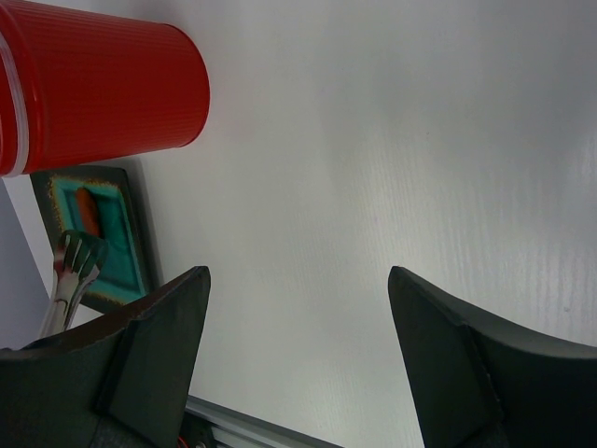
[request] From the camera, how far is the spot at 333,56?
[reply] 24.4 centimetres.
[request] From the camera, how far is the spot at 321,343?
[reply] 33.0 centimetres.
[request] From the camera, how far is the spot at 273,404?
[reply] 39.5 centimetres.
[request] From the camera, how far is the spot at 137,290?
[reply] 44.7 centimetres.
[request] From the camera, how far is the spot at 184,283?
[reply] 12.1 centimetres.
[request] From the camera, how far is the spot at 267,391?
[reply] 39.4 centimetres.
